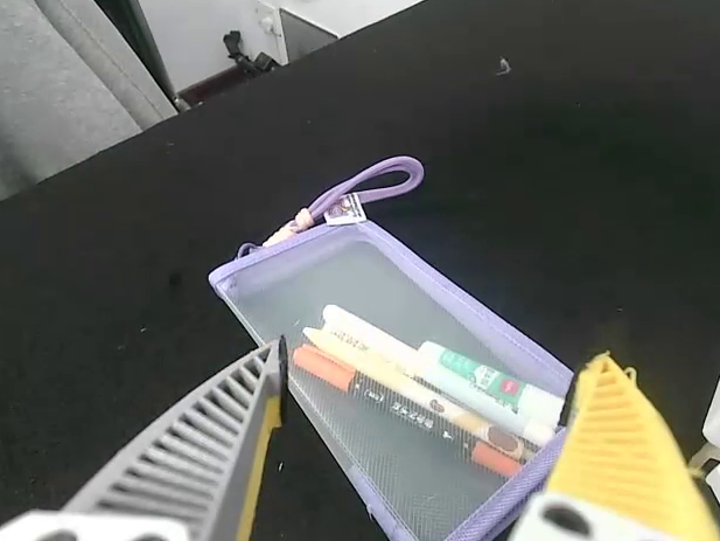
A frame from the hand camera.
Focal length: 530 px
Please estimate how far the point at column 119, row 234 lies from the point at column 273, row 284. Measure in cm. No need to be exact.
13 centimetres
What is the distance between the point at column 549, row 296 and the point at column 53, row 185, measured point to point? Measure in cm. No need to be exact.
39 centimetres or so.
What is the distance between the camera and the point at column 19, row 8? Measure in cm. No need to be exact.
Its depth is about 49 centimetres.
Now determine: the point at column 158, row 367 or the point at column 328, row 129, which is farther from the camera?
It's the point at column 328, row 129.
Is it the case that the point at column 273, row 284 is closer to the camera than the point at column 53, row 185?
Yep.
Work out how far the point at column 158, row 367 is from the point at column 19, row 8. Measure in cm. No need to be exact.
Just about 41 centimetres.
Checking: how far is the point at column 119, row 234 from my camera right now? Measure in cm. No need to be exact.
The point at column 119, row 234 sits about 38 centimetres away.
